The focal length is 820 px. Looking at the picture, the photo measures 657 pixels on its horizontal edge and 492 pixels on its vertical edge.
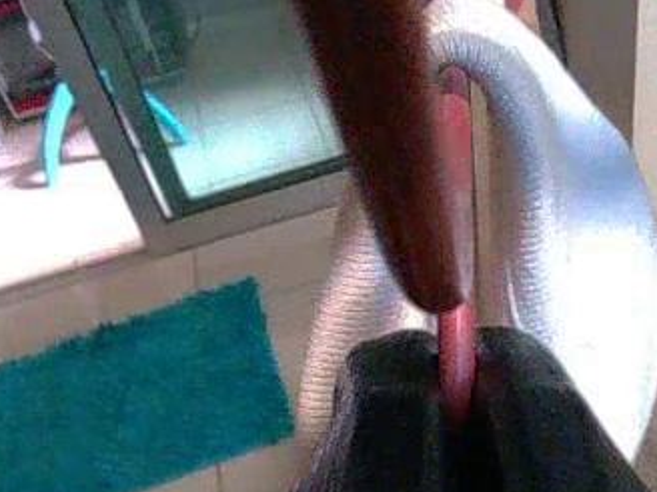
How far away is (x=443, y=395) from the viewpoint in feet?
0.26

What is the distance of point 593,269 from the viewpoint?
0.423 ft

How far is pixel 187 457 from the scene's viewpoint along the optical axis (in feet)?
3.45

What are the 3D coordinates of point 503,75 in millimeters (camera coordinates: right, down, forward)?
(24, -23, 110)

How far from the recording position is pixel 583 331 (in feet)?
0.41

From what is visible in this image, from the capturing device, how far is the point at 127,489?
1039 millimetres

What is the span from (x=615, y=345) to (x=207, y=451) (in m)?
0.97

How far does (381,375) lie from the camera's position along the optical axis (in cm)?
8.0

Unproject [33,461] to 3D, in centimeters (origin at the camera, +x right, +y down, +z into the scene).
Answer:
(-40.4, 29.5, 111.8)

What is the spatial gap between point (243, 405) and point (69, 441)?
0.824ft

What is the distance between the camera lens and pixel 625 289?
5.40 inches

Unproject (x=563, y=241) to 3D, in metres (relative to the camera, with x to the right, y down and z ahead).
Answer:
(0.034, -0.001, 0.117)

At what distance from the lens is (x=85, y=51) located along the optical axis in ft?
3.74

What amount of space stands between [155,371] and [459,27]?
3.717ft

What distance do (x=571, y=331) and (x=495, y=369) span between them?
4.7 centimetres

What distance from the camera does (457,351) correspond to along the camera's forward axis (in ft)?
0.27
